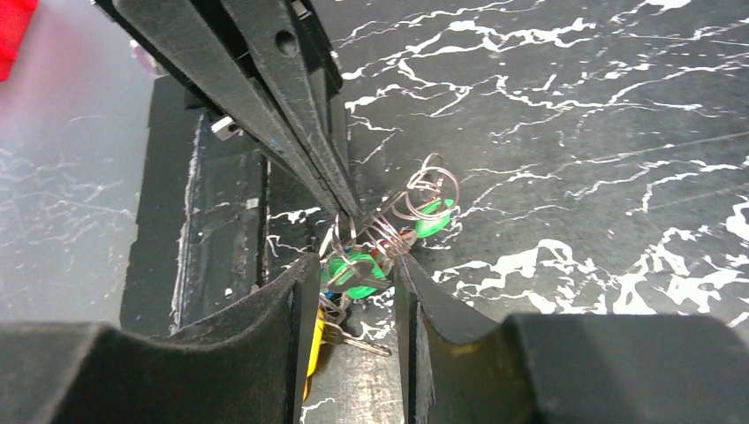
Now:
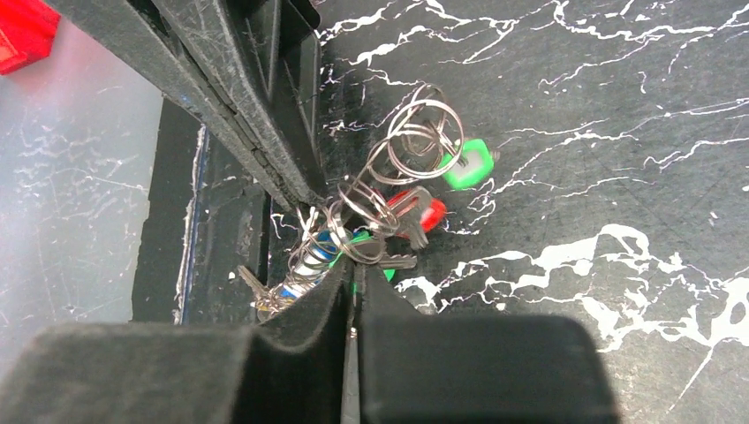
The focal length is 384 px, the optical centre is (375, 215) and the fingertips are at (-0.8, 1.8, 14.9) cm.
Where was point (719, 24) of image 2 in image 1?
[606, 102]
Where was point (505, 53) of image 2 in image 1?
[463, 111]
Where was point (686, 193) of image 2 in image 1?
[593, 216]
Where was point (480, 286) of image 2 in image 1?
[453, 289]
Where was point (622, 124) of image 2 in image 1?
[549, 168]
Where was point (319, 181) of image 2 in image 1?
[359, 201]
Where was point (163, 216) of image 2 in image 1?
[154, 239]
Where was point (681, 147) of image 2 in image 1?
[588, 184]
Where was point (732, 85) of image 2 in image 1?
[616, 144]
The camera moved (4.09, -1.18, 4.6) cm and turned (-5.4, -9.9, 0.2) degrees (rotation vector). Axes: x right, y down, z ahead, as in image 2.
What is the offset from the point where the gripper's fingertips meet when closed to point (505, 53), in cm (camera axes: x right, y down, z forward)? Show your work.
Match in image 1: (463, 111)
Lens distortion: small
With the camera's turn undone = (463, 111) rotated by (5.4, 9.9, -0.2) degrees = (540, 63)
Parallax in x = 540 - 505 = 35 px
Pixels from centre = 540 - 375 = 165 px
Depth = (focal length · move right - pixels from centre · move ahead) / parallax = (384 · 4.09 - 165 · 4.6) / 35 = (1570.56 - 759) / 35 = 811.56 / 35 = 23.2 cm
Right of the camera = (x - centre x) · depth / focal length = (505 - 375) · 23.2 / 384 = 7.9 cm
Down from the camera = (y - centre y) · depth / focal length = (53 - 215) · 23.2 / 384 = -9.8 cm
Offset = (right, down, depth) - fingertips = (7.9, -9.8, 23.2) - (-0.8, 1.8, 14.9) = (8.7, -11.6, 8.3) cm
Would closing now pinch that exact spot? no
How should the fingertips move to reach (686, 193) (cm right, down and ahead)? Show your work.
Match in image 1: (593, 216)
Lens distortion: small, but the parallax is too slight for a reliable depth
Depth by eye ≈ 17.8 cm
Right of the camera ≈ 14.6 cm
Down from the camera ≈ -1.1 cm
Offset = (right, down, depth) - fingertips = (14.6, -1.1, 17.8) - (-0.8, 1.8, 14.9) = (15.4, -2.9, 2.9) cm
Would closing now pinch that exact spot? no
